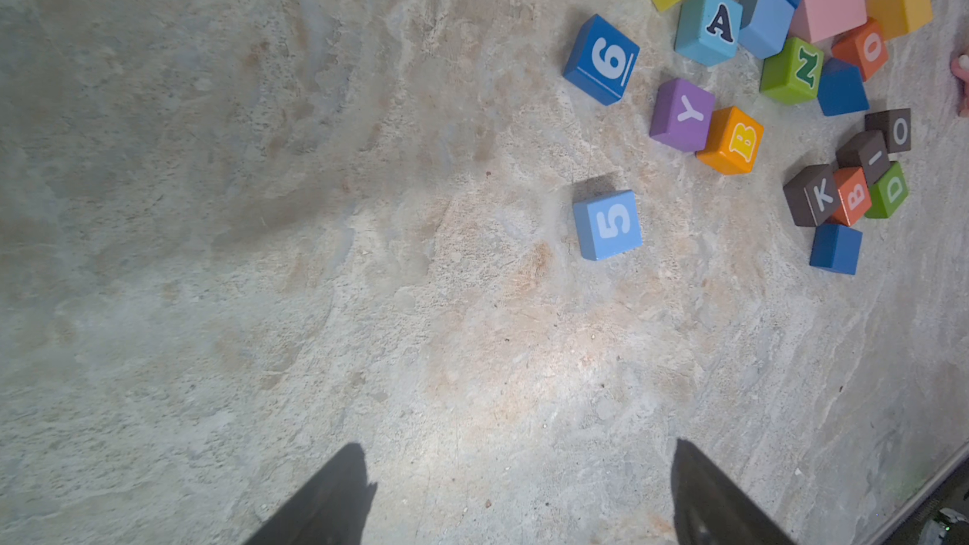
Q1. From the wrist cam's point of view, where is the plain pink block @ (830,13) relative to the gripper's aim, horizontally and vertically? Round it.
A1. right: 8 inches / up: 4 inches

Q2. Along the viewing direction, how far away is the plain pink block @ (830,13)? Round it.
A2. 10 inches

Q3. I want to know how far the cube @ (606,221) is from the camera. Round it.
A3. 8 inches

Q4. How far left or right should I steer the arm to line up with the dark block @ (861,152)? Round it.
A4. right: 9 inches

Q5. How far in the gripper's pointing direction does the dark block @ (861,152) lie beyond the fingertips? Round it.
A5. 8 inches

